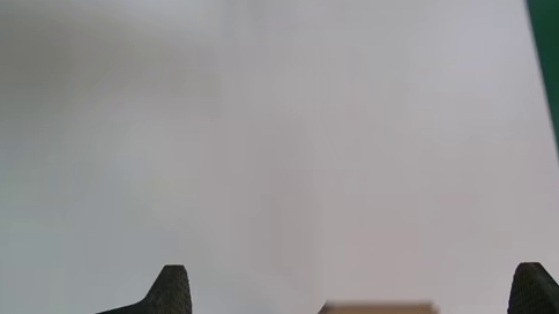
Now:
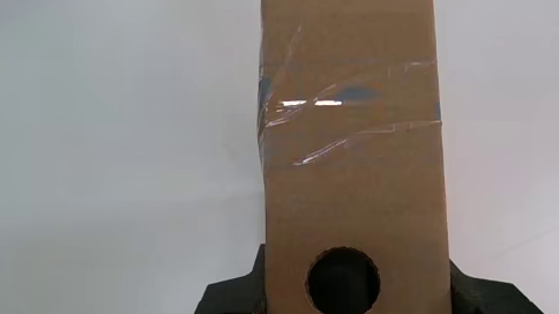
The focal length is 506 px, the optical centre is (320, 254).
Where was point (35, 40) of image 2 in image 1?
[85, 203]
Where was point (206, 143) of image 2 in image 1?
[231, 304]
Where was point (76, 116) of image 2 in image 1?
[116, 273]
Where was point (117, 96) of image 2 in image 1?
[154, 257]
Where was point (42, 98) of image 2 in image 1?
[86, 255]
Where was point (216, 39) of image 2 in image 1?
[246, 211]
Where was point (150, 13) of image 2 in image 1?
[190, 185]
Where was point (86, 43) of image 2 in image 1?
[130, 208]
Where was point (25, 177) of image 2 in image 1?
out of view
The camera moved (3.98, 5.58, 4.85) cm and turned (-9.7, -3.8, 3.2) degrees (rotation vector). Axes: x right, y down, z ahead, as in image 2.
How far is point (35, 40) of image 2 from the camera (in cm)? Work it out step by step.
Match in image 1: (85, 203)
Lens distortion: small
With the camera's turn undone = (85, 203) rotated by (9.7, 3.8, -3.2) degrees = (114, 129)
Parallax in y = 129 - 40 = 89 px
Pixels from centre = 129 - 254 = -125 px
Depth = (focal length * move down - pixels from centre * move ahead) / parallax = (506 * 5.58 - (-125) * 4.85) / 89 = (2823.48 - (-606.25)) / 89 = 3429.73 / 89 = 38.5 cm
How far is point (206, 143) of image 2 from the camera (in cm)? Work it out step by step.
Match in image 1: (231, 304)
Lens distortion: small
With the camera's turn undone = (231, 304) rotated by (9.7, 3.8, -3.2) degrees = (266, 222)
Parallax in y = 222 - 143 = 79 px
Pixels from centre = 222 - 254 = -32 px
Depth = (focal length * move down - pixels from centre * move ahead) / parallax = (506 * 5.58 - (-32) * 4.85) / 79 = (2823.48 - (-155.2)) / 79 = 2978.68 / 79 = 37.7 cm
